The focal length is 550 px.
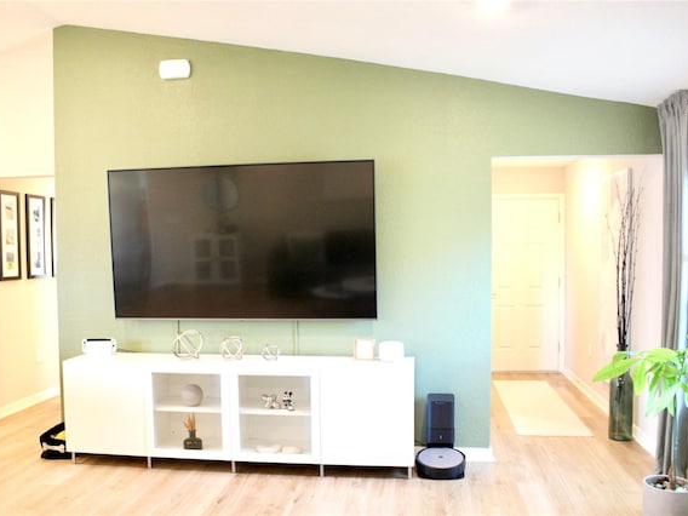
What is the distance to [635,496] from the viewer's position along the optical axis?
3.03 meters

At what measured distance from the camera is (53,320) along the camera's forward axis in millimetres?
5103

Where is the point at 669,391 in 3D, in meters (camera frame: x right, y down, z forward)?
(1.42, 0.59, 2.42)

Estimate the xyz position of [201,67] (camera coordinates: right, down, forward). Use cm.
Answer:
(-96, -129, 367)

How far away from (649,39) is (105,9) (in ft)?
9.85

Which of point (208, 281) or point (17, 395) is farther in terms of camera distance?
point (17, 395)

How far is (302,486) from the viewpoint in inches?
125

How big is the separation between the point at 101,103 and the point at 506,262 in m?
4.28

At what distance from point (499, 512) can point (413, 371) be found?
89 centimetres

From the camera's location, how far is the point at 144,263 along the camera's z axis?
3.62 meters

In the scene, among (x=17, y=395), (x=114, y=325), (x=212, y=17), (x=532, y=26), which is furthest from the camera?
(x=17, y=395)

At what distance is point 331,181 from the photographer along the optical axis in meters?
3.40

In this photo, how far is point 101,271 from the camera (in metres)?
3.80

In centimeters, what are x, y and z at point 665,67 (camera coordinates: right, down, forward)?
(160, -95, 275)

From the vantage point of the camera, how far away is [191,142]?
3.71m

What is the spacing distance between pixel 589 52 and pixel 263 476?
2.97 metres

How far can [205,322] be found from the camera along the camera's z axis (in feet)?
12.2

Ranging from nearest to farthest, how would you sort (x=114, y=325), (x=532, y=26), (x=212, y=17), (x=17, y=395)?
(x=532, y=26), (x=212, y=17), (x=114, y=325), (x=17, y=395)

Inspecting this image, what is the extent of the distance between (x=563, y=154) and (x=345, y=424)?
7.08ft

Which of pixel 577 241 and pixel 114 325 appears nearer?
pixel 114 325

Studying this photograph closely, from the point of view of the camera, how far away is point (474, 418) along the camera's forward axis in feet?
11.7

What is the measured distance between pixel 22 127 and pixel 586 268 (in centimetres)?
488
